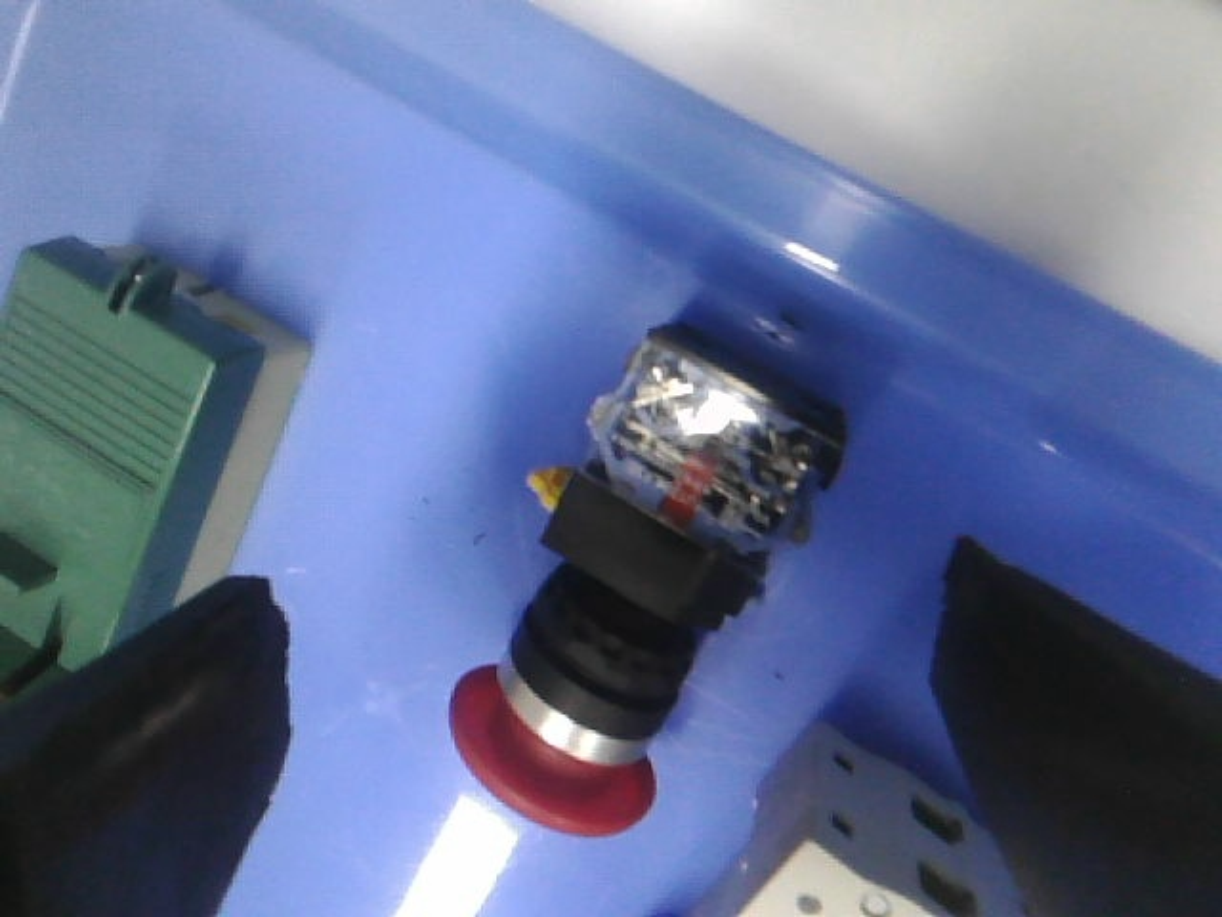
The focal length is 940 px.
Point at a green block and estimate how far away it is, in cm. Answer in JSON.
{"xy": [125, 386], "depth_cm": 14.7}
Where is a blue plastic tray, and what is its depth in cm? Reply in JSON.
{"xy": [447, 186], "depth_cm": 15.9}
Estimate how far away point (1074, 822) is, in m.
0.087
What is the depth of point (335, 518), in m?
0.178
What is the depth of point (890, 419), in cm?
14.8
